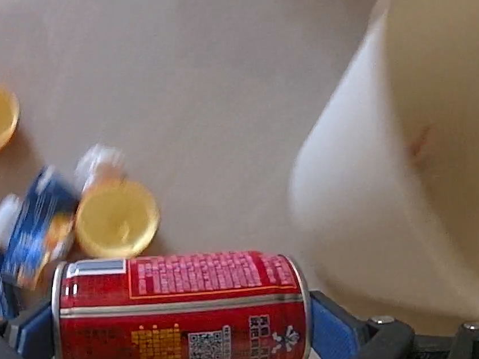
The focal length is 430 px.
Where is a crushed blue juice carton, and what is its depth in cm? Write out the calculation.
Position in the image: (43, 233)
Edges: (24, 288), (62, 180)
Size in pixels = sqrt((62 - 24)^2 + (288 - 180)^2) = 114 px
True size: about 10.8 cm
Depth = focal length * true size / size in pixels = 430 * 10.8 / 114 = 40.7 cm
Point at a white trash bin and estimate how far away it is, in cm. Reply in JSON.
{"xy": [435, 192], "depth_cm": 41.1}
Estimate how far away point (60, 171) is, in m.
0.43
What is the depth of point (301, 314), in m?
0.12
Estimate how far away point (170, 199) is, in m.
0.43
